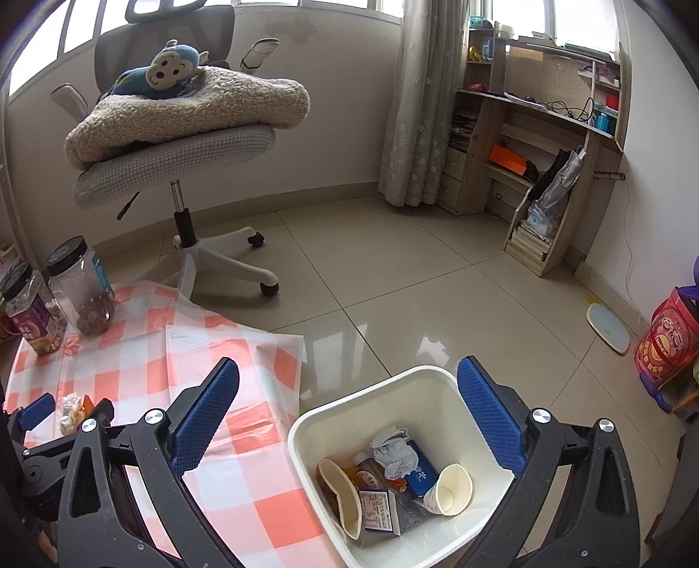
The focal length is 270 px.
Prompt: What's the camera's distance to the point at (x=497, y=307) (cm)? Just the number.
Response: 83.3

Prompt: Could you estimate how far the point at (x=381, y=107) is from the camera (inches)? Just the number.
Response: 47.1

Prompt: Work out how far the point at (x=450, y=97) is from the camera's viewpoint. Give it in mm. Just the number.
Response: 1006

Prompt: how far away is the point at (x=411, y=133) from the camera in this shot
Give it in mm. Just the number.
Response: 1066

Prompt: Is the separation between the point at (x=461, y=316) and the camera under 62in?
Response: yes

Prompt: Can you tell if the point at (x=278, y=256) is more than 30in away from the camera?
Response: yes

